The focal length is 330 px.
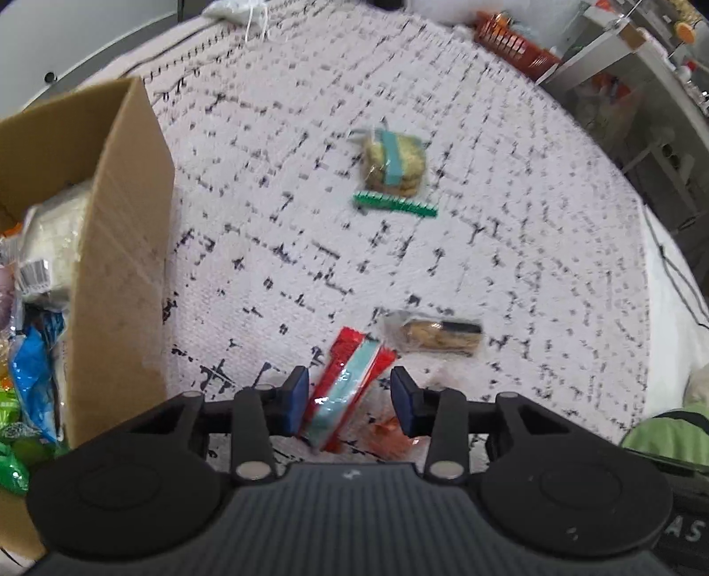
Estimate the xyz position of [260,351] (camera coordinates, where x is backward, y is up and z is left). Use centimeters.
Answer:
(-17.4, -3.0, 4.9)

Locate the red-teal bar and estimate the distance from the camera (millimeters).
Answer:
[346,390], 159 millimeters

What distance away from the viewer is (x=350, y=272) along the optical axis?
204 millimetres

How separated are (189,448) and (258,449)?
0.056 feet

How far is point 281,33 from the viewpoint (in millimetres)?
285

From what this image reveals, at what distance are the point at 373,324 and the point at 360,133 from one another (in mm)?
160

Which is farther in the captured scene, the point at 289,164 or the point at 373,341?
the point at 289,164

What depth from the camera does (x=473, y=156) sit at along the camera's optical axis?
274 mm

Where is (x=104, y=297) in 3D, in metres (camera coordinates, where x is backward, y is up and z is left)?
(-0.087, -0.001, 0.081)

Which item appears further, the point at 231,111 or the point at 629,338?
the point at 629,338

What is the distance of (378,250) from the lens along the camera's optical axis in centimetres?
21.4

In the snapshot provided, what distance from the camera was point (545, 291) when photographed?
23.1cm

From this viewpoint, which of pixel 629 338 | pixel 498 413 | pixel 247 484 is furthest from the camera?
pixel 629 338

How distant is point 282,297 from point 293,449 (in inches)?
3.37

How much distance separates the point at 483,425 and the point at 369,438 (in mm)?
88

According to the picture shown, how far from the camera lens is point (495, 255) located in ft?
0.76

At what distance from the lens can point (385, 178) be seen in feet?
0.71

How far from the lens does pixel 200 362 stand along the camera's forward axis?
0.16 metres
